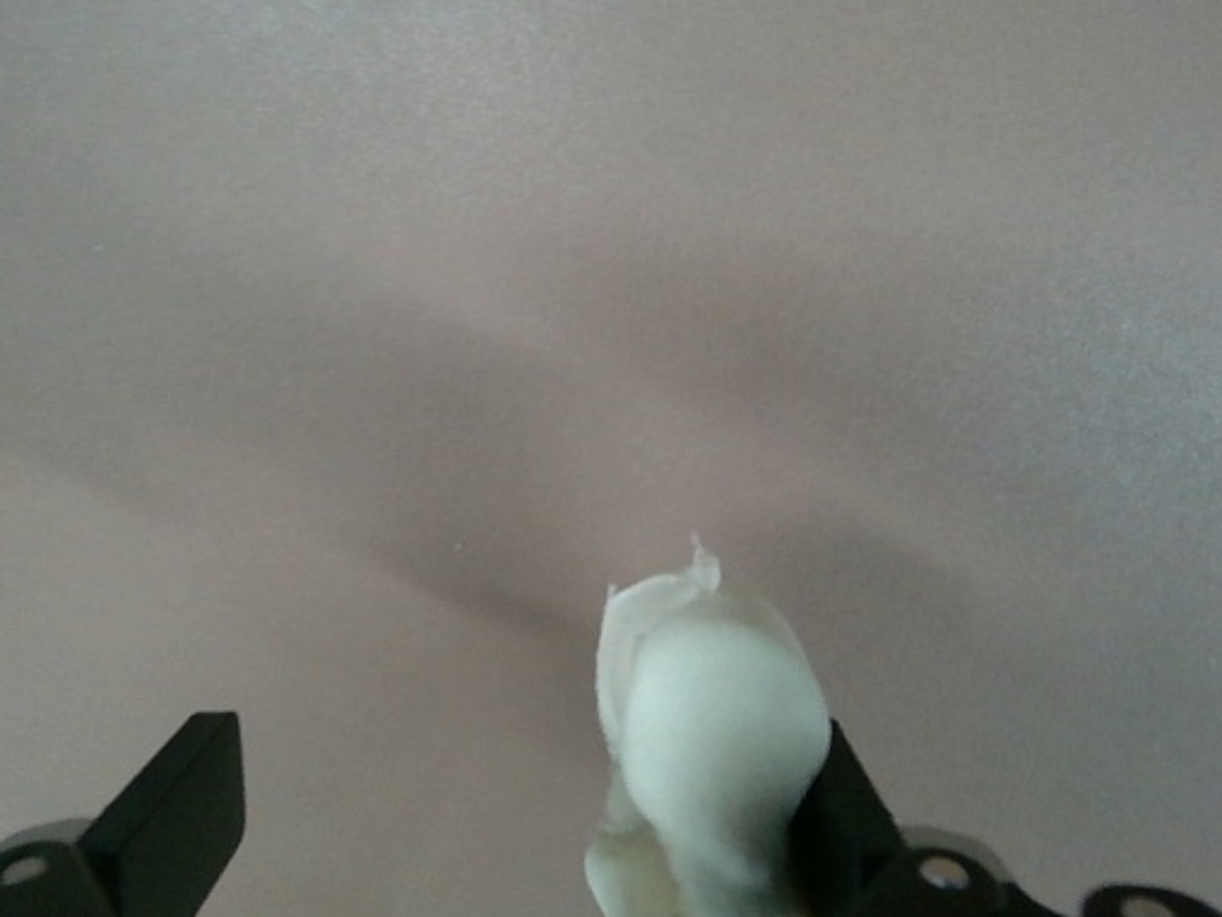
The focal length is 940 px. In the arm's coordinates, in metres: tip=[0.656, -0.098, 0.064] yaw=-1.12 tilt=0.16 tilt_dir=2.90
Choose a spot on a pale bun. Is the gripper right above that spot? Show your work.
Pale bun: pixel (710, 744)
Where the gripper would land: (558, 615)
Gap right in the image ≈ 0.033 m
Gap up in the image ≈ 0.023 m (measured parallel to the ground, though from here the point appears below the landing spot)
Image right, in the arm's axes = (cos(yaw), sin(yaw)) = (cos(-1.12), sin(-1.12)) = (0.436, -0.900)
Image up, in the arm's axes = (-sin(yaw), cos(yaw)) = (0.900, 0.436)
Move = gap right * image right + gap up * image up = 0.033 * (0.436, -0.900) + 0.023 * (0.900, 0.436) = (0.035, -0.020) m
Goal = tip + move = (0.656, -0.098) + (0.035, -0.020) = (0.691, -0.118) m
Length of the move = sqrt(0.035^2 + (-0.020)^2) = 0.040 m
Lined up (within 0.02 m)? 0.040 >= 0.02, so no
